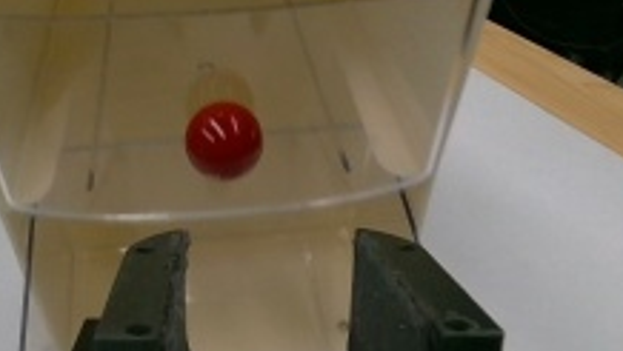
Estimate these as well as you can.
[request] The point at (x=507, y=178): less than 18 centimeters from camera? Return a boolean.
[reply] false
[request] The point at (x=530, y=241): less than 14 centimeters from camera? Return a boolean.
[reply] false
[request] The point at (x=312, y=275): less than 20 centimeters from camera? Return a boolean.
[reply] false
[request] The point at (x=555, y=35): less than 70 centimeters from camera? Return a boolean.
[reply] false
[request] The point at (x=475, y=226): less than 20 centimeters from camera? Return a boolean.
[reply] false
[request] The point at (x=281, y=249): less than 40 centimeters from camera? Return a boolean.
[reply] true
